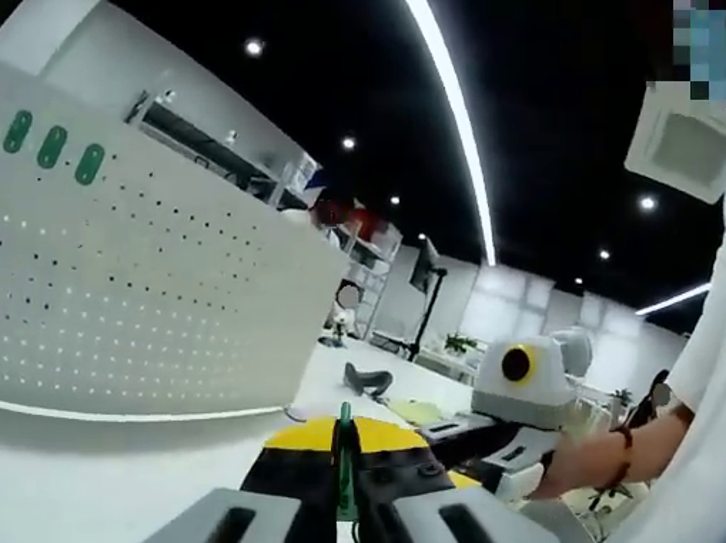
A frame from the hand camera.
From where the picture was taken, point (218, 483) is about 0.28 m away.
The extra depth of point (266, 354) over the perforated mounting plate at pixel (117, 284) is 0.25 m.
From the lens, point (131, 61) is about 1.51 m away.
